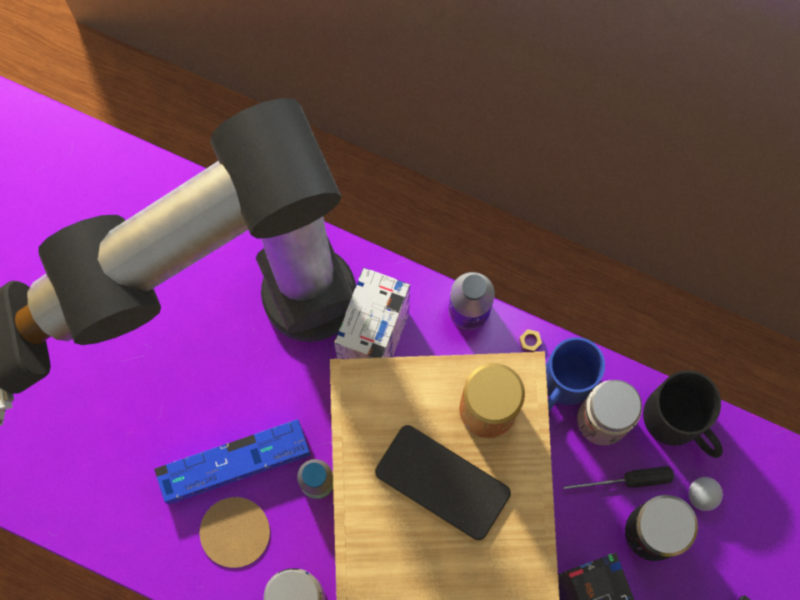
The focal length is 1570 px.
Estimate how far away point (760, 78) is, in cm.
190.4
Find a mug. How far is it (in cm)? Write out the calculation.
Location: (573, 371)
Edges: (573, 337), (577, 403)
Span in the image = √((577 - 573)² + (403 - 337)²) = 66 px
Physical span ≈ 8.6 cm
Distance from the camera = focal length × physical span / span in the image = 1570 × 8.6 / 66 = 204.6 cm
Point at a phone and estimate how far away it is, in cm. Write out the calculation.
Location: (442, 482)
Edges: (388, 448), (497, 516)
Span in the image = √((497 - 388)² + (516 - 448)²) = 128 px
Physical span ≈ 14.4 cm
Distance from the camera = focal length × physical span / span in the image = 1570 × 14.4 / 128 = 176.6 cm
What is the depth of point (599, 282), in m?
2.87
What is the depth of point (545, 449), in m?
1.78
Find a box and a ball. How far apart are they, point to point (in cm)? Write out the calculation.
Box: pixel (373, 317), depth ≈ 188.6 cm
Ball: pixel (705, 493), depth ≈ 196.6 cm
Offset across the image ≈ 47.1 cm
Depth offset = 196.6 - 188.6 = 8.0 cm
Straight-line distance = √(offset across the image² + depth offset²) = √(47.1² + 8.0²) = 47.8 cm
